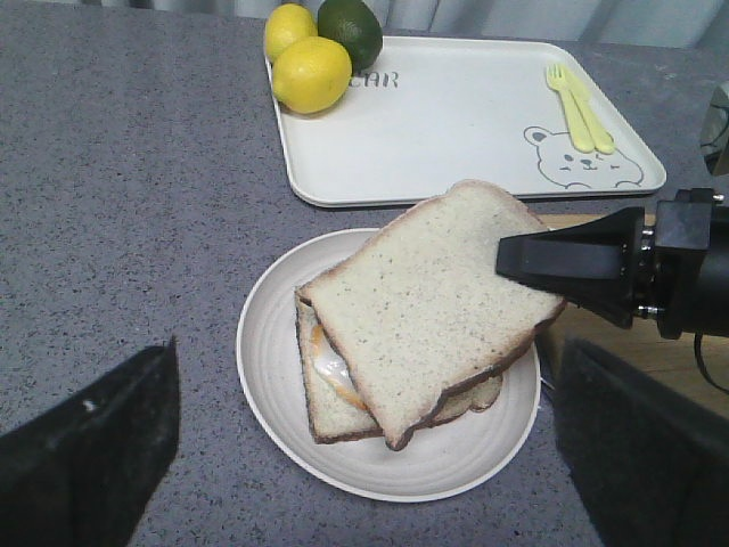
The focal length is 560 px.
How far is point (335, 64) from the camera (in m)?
0.52
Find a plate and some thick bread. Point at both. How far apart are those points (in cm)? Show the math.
Plate: pixel (449, 458), depth ~ 34.0 cm
Thick bread: pixel (422, 318), depth ~ 31.6 cm
Gap in the image plane ~ 8.9 cm
Depth gap = 34.0 - 31.6 = 2.4 cm
Straight-line distance = sqrt(gap in the image plane**2 + depth gap**2) = sqrt(8.9**2 + 2.4**2) = 9.2 cm
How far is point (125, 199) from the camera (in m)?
0.44
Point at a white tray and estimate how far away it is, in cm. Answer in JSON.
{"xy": [447, 111], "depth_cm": 59.0}
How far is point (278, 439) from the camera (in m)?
0.31
